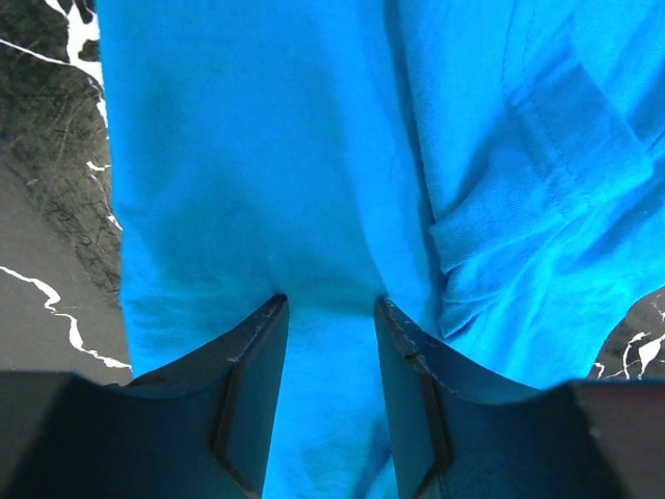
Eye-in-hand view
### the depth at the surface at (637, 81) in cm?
12.3

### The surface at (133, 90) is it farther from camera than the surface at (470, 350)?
no

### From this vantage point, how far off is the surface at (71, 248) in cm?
12.2

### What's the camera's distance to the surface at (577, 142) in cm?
10.2

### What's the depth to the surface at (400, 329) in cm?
10.8

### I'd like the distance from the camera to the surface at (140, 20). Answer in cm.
9.3

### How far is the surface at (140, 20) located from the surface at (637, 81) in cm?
14.1

